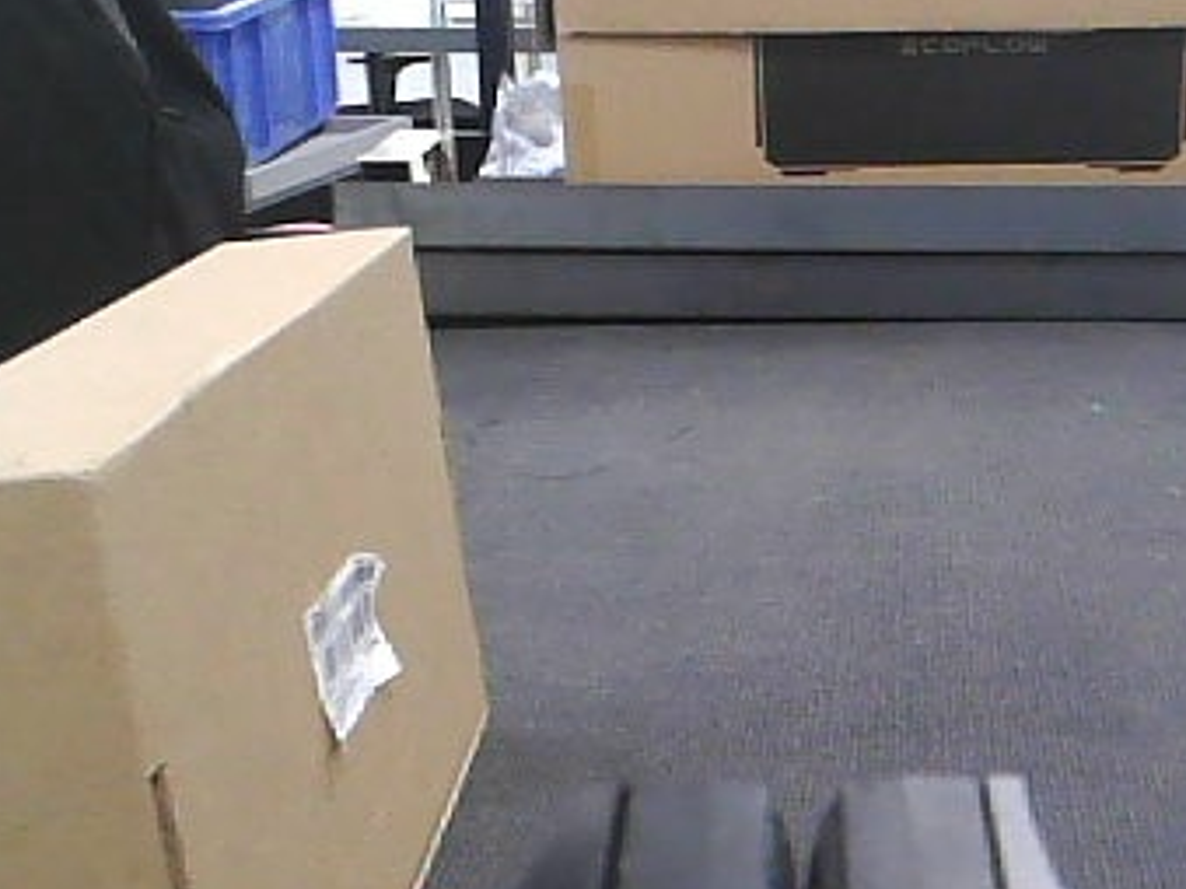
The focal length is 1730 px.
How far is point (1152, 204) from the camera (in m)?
0.945
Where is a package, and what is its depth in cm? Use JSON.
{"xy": [127, 792], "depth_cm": 28.4}
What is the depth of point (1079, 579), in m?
0.623
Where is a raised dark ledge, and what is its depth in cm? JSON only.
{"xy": [1089, 246], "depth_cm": 95.5}
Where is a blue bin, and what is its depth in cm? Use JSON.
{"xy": [250, 36], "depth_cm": 164.5}
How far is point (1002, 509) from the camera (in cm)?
69.1
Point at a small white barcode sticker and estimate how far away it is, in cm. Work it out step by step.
Pixel: (344, 645)
Endpoints: (341, 568), (363, 717)
Apparent span = √((363 - 341)² + (717 - 568)²) = 151 px
True span ≈ 3.4 cm
Distance = focal length × true span / apparent span = 1730 × 3.4 / 151 = 39.0 cm
